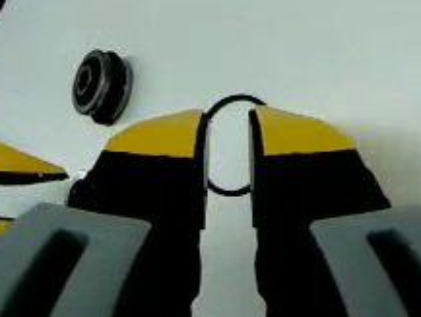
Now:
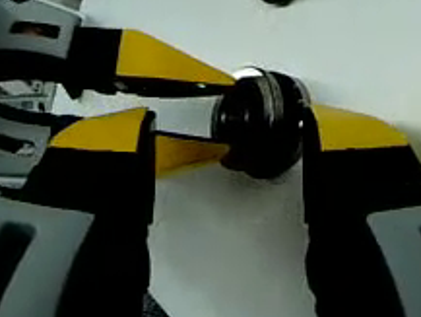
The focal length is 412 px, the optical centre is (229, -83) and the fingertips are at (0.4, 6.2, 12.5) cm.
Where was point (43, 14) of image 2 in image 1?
out of view
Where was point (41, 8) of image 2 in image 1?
out of view
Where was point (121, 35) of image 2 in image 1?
out of view
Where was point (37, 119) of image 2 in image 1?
out of view
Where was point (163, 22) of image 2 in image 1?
[18, 129]
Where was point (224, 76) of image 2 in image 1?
[58, 168]
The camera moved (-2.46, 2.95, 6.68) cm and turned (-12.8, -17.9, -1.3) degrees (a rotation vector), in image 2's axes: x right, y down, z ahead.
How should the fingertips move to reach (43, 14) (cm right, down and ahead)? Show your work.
Match in image 1: out of view, so can't triangulate
Depth by eye ≈ 16.3 cm
Right of the camera ≈ -8.1 cm
Down from the camera ≈ 4.2 cm
Offset = (right, down, depth) − fingertips = (-8.1, 4.2, 16.3) − (0.4, 6.2, 12.5) = (-8.5, -2.0, 3.8) cm
Between the fingers? no
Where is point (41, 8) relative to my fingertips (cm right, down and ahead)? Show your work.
Match in image 1: out of view, so can't triangulate
Depth by eye ≈ 16.6 cm
Right of the camera ≈ -8.3 cm
Down from the camera ≈ 4.0 cm
Offset = (right, down, depth) − fingertips = (-8.3, 4.0, 16.6) − (0.4, 6.2, 12.5) = (-8.7, -2.2, 4.1) cm
Between the fingers? no
